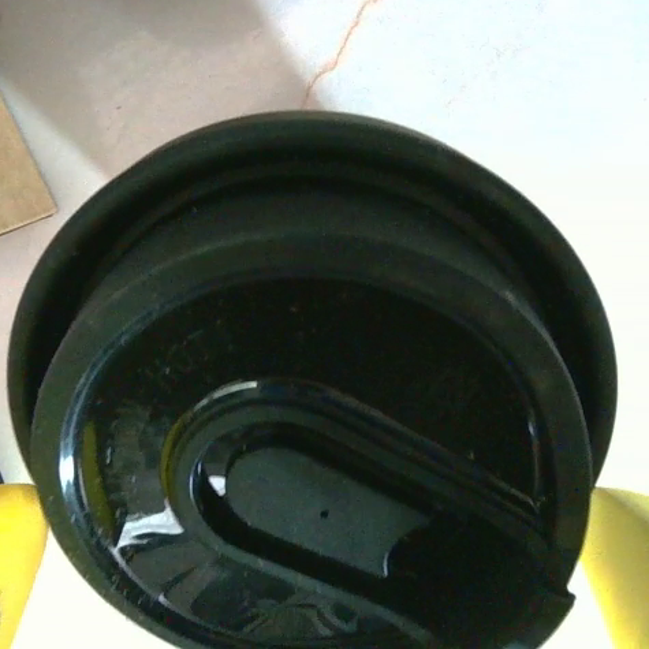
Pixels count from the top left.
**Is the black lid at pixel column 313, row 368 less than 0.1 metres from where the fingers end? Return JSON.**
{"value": true}

